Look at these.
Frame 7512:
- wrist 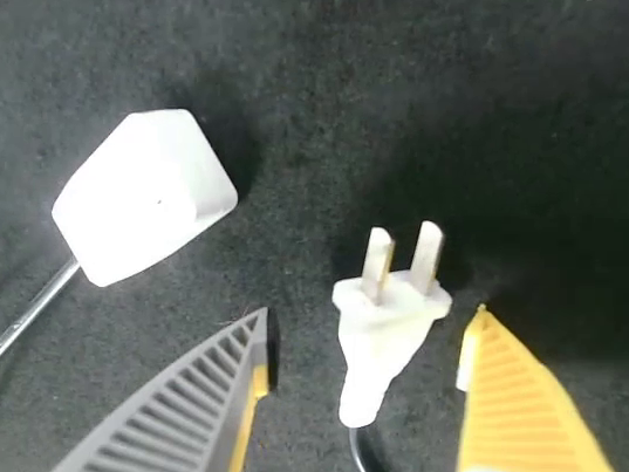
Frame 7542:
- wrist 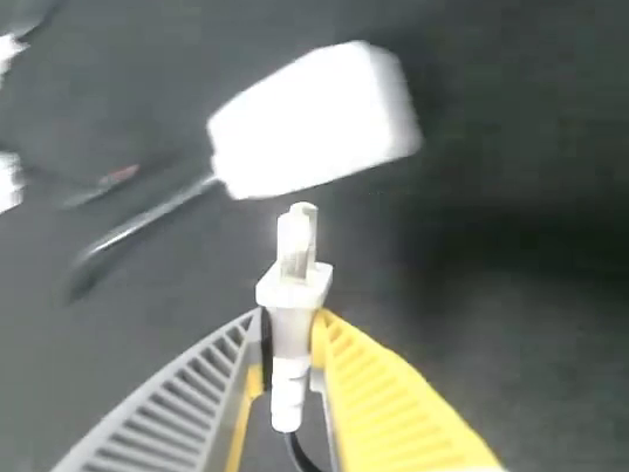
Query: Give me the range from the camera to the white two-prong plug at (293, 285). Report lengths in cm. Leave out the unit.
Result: 12.4
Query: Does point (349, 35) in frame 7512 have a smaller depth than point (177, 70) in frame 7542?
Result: Yep
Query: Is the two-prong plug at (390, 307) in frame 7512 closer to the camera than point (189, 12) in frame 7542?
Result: Yep
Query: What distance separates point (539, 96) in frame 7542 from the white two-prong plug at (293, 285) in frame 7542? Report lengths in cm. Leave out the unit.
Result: 7.7
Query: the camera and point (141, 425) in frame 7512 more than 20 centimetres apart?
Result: Nope
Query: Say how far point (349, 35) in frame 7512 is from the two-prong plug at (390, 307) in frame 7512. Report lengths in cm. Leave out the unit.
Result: 6.3
